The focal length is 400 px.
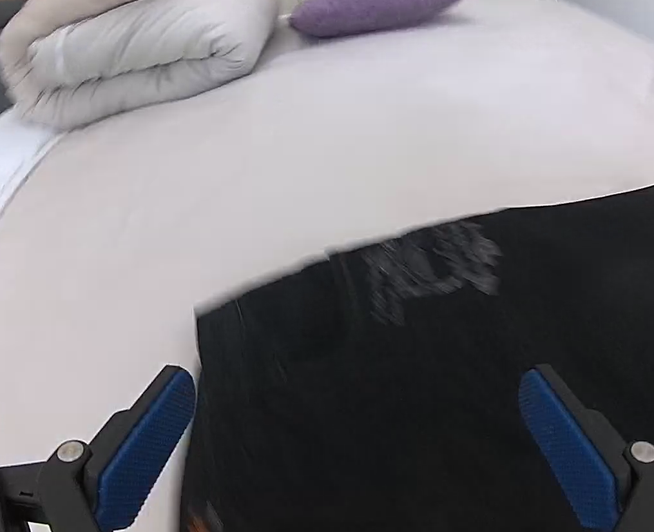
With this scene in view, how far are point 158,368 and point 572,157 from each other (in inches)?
18.80

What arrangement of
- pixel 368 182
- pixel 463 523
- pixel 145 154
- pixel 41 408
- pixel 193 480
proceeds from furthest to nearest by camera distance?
pixel 145 154, pixel 368 182, pixel 41 408, pixel 193 480, pixel 463 523

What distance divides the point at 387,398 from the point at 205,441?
4.81 inches

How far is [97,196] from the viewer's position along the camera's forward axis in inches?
21.01

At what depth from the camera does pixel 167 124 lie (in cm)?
66.2

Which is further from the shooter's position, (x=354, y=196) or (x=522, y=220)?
(x=354, y=196)

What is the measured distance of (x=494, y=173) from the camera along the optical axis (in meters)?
0.385

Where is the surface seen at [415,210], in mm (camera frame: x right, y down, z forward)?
(84, -53, 370)

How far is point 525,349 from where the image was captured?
23.2 centimetres

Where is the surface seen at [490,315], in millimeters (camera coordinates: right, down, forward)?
(111, 35, 255)

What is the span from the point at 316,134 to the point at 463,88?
0.246m

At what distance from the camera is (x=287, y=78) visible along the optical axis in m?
0.695

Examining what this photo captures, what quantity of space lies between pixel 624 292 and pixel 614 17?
7.824 feet

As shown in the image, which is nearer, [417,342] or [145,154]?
[417,342]

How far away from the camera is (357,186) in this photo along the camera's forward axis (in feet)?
1.355

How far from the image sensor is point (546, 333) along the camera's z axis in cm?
23.6

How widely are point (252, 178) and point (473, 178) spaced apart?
25.7 centimetres

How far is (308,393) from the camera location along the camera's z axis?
246mm

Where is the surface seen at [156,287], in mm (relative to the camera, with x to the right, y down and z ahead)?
(-169, 22, 369)

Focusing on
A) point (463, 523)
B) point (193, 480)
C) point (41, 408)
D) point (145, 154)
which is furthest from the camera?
point (145, 154)

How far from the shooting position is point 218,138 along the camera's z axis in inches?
22.29

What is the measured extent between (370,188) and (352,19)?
0.668 metres
